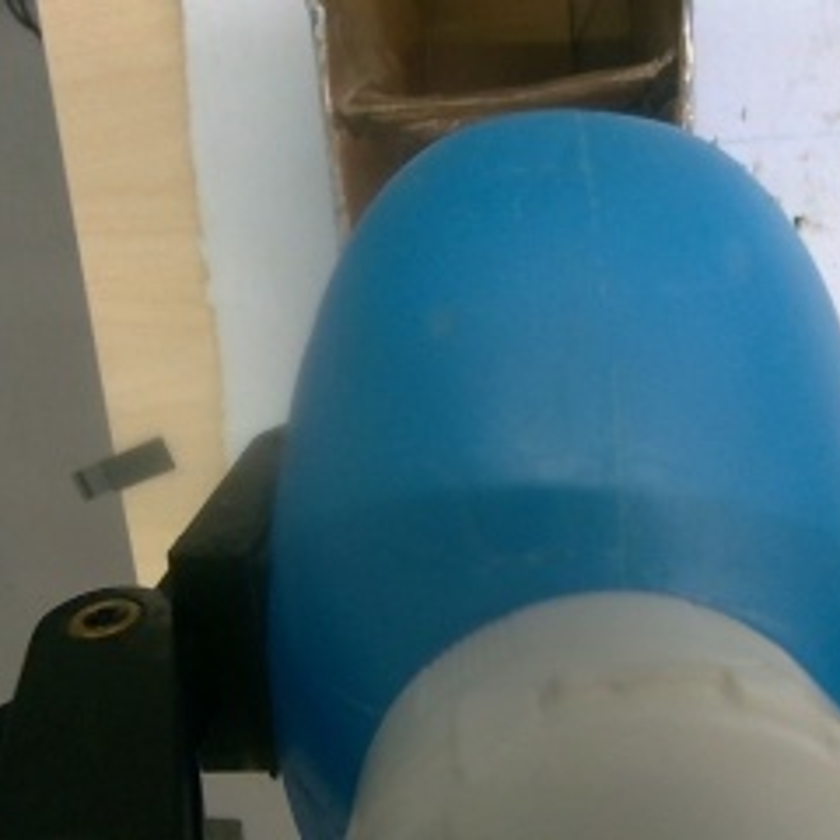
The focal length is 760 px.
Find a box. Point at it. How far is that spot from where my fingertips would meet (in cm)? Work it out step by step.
Where the fingertips would meet: at (527, 464), depth ≈ 11.2 cm
Box: at (435, 64), depth ≈ 35.8 cm
Ahead = object depth − fingertip depth = 35.8 − 11.2 = 24.6 cm
Right of the fingertips ≈ -2.0 cm
Down from the fingertips ≈ -17.5 cm
Straight-line distance = √(ahead² + right² + down²) = √(24.6² + (-2.0)² + (-17.5)²) = 30.3 cm
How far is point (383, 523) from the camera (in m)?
0.069
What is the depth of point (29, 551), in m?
1.123
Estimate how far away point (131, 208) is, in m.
0.404
